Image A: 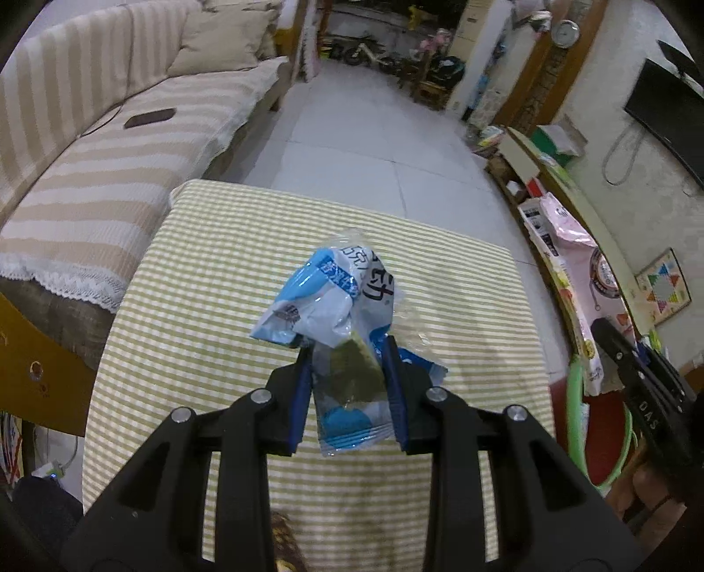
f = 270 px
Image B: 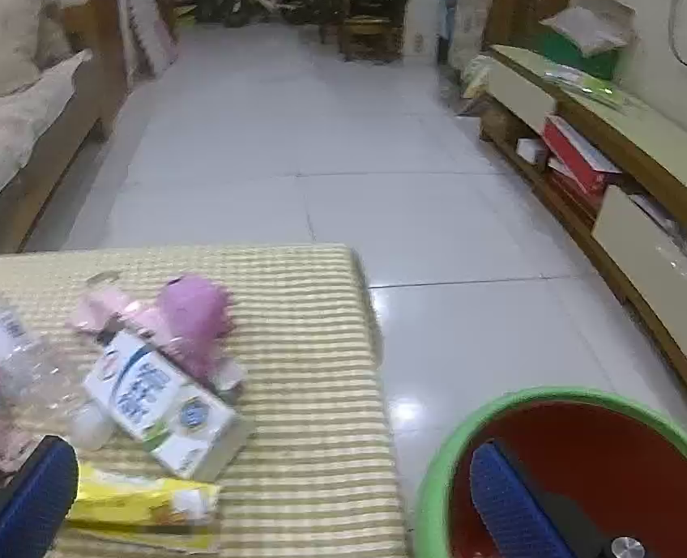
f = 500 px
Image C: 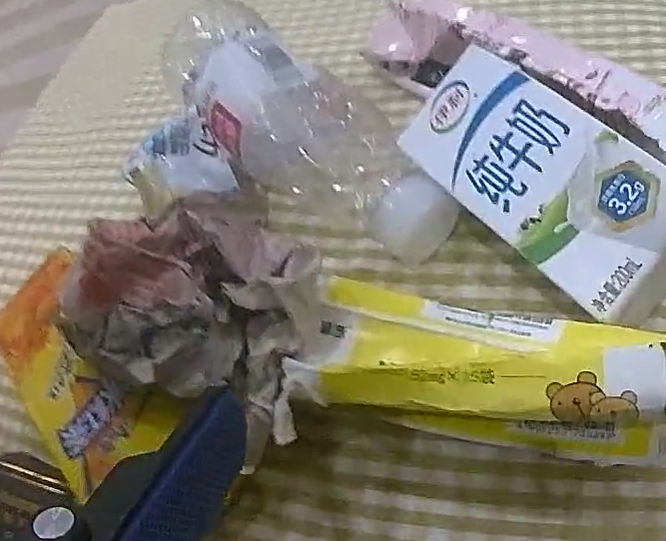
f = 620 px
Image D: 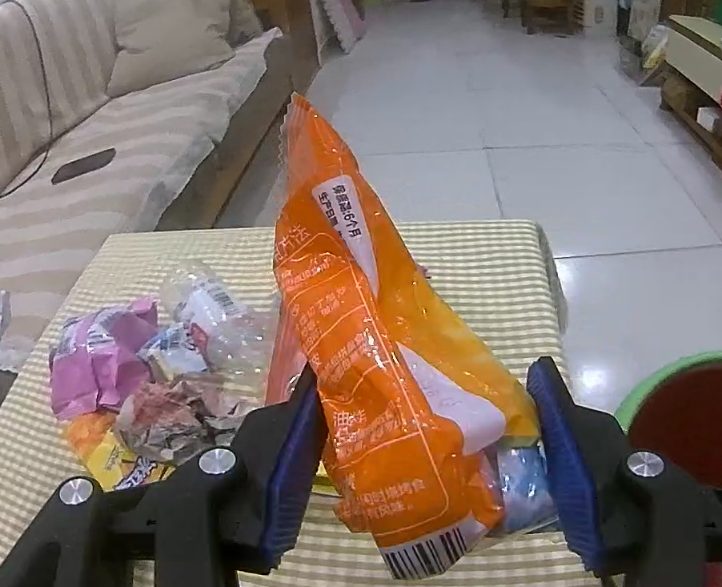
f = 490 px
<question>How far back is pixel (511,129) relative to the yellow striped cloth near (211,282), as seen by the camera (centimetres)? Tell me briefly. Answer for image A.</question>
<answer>About 117 cm further away.</answer>
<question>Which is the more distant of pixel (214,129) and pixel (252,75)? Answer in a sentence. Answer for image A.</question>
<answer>It would be pixel (252,75).</answer>
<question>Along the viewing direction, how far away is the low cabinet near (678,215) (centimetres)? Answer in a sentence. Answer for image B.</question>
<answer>Its depth is about 96 cm.</answer>
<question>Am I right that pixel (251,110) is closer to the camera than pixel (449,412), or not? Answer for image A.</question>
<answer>no</answer>
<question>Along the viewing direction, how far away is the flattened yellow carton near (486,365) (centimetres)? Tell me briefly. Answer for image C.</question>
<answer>16 cm.</answer>
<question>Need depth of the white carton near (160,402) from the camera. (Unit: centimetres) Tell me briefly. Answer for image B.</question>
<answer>About 29 cm from the camera.</answer>
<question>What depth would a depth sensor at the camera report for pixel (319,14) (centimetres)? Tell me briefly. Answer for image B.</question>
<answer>350 cm from the camera.</answer>
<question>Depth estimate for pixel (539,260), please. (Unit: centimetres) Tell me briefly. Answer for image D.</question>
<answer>46 cm or so.</answer>
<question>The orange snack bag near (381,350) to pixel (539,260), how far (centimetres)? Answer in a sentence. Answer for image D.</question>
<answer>I get 40 cm.</answer>
